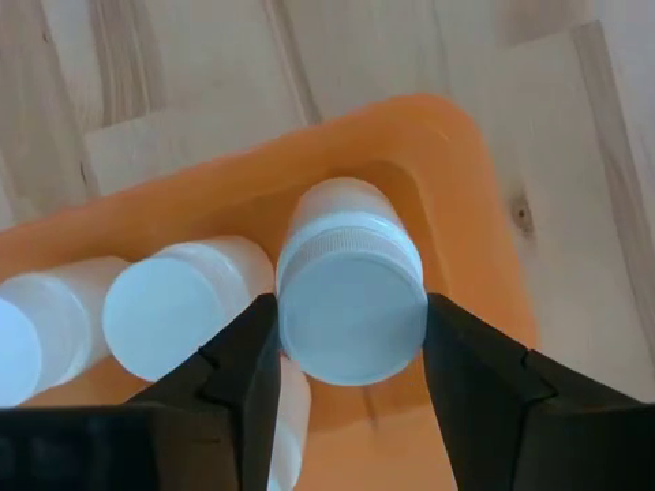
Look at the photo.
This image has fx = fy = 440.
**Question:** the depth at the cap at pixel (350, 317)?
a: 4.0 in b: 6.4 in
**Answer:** a

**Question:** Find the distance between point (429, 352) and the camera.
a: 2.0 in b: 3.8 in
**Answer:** b

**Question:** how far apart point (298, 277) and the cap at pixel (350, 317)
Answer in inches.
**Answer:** 0.6 in

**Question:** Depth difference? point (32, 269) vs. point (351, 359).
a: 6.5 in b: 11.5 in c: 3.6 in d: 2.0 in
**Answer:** c

